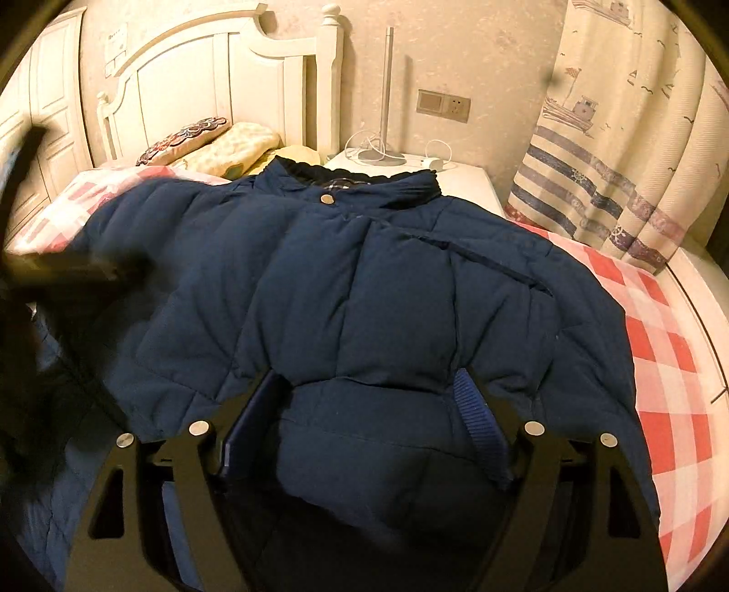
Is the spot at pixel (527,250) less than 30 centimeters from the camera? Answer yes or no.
yes
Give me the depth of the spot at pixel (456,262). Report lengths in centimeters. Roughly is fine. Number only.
14
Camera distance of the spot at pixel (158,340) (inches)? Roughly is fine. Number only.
4
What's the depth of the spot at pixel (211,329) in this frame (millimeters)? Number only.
114
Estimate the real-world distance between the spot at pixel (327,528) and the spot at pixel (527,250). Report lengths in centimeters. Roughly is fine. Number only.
22
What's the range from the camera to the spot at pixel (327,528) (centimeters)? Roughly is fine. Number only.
7
